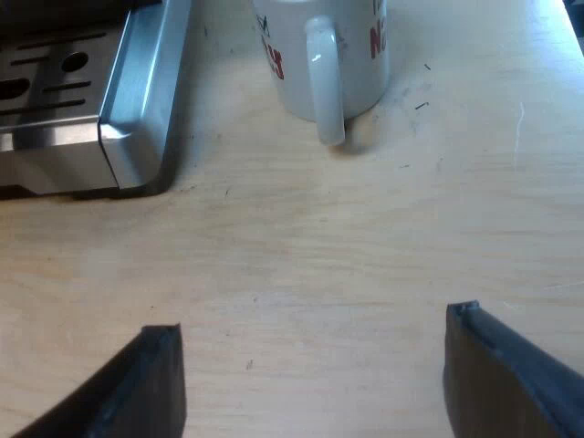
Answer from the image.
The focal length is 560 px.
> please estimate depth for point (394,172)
34.7 centimeters
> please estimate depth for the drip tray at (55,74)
36.3 centimeters
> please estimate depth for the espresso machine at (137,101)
34.2 centimeters
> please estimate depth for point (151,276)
33.4 centimeters
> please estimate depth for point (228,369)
29.5 centimeters
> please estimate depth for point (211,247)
33.9 centimeters
